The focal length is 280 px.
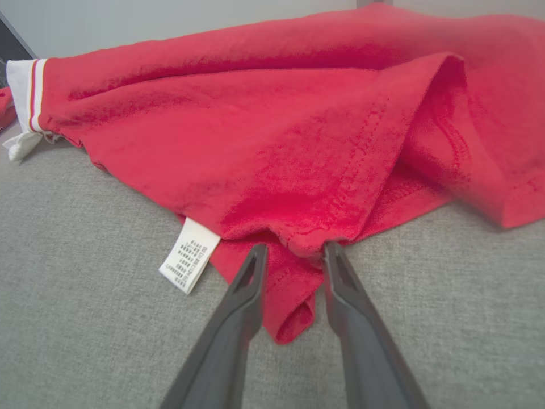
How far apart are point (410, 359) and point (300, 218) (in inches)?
2.50

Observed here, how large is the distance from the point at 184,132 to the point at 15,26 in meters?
1.081

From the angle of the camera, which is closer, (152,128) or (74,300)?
(74,300)

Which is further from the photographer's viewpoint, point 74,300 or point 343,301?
point 74,300

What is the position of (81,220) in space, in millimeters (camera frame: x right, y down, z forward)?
(-118, 10, 181)

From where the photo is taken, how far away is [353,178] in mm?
108

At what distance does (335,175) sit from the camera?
0.364 ft

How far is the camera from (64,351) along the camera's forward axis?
0.426ft

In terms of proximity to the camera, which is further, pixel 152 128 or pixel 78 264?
pixel 152 128

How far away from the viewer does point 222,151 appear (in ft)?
0.456

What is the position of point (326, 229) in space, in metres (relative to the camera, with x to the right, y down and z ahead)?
(0.021, 0.010, 0.110)

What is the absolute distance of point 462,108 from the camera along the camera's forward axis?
0.121 m

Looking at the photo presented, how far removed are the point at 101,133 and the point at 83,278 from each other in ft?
0.348

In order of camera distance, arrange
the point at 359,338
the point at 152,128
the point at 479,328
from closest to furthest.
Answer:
1. the point at 359,338
2. the point at 479,328
3. the point at 152,128

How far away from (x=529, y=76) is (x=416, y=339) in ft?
0.421

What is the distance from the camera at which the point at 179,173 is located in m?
0.143

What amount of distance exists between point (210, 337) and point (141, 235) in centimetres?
10.7

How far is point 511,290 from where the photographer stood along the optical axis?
3.38 inches

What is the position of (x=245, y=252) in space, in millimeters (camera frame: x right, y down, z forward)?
(-11, 20, 119)

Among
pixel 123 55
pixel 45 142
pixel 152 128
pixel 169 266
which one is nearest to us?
pixel 169 266

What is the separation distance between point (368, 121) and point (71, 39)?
104.0 cm

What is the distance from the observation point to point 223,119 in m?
0.164

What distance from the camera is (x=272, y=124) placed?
5.01 inches
